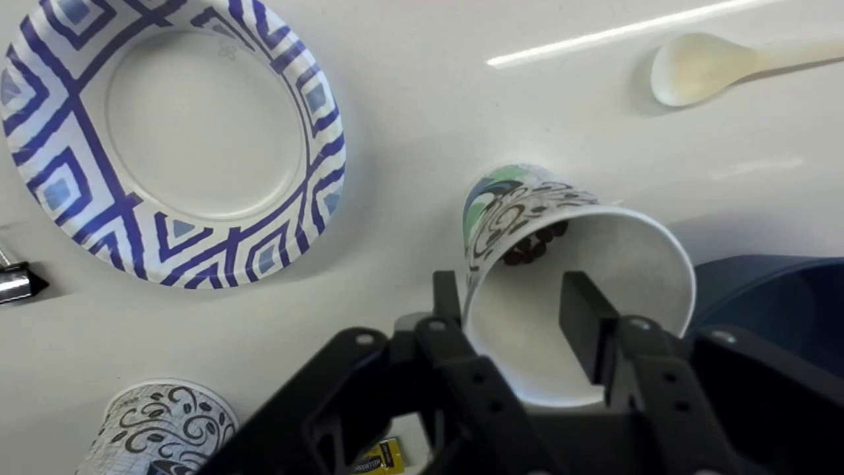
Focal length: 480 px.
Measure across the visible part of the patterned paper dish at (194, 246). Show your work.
Physical span ~ 14.8 cm
Opposite edges: (8, 144), (344, 144)
Span in the image = 344 - 8 = 336 px
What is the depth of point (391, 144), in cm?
26.3
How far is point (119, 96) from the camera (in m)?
0.24
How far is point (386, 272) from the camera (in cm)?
29.6
